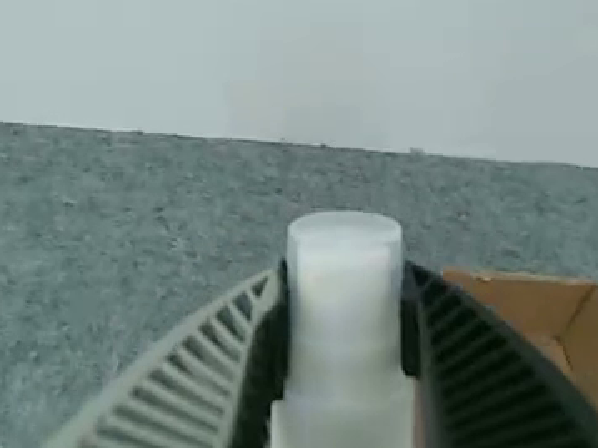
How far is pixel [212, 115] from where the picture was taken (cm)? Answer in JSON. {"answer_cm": 49.8}
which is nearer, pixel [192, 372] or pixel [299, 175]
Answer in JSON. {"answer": "pixel [192, 372]"}
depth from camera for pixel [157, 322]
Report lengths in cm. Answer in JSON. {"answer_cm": 39.0}
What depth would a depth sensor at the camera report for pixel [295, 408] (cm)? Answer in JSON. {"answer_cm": 13.2}
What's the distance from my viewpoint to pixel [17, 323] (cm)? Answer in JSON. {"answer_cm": 38.0}
